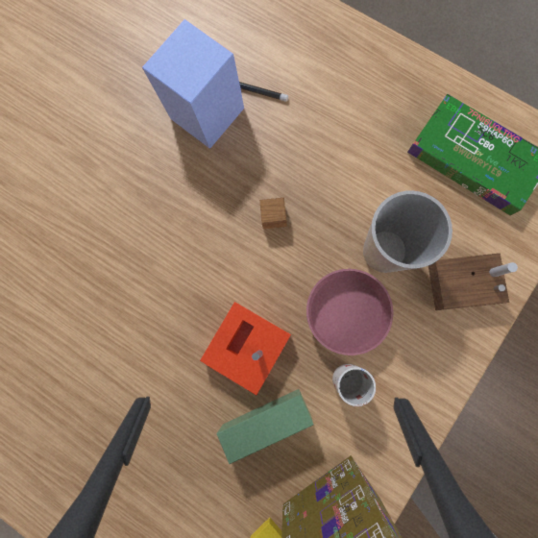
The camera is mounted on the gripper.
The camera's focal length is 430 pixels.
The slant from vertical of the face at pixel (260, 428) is 90 deg.
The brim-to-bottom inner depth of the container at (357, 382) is 5.4 cm.
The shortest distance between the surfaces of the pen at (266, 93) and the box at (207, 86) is 0.7 cm.
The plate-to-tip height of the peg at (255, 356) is 5.3 cm.
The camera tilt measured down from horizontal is 81 deg.
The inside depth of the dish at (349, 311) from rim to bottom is 2.2 cm.
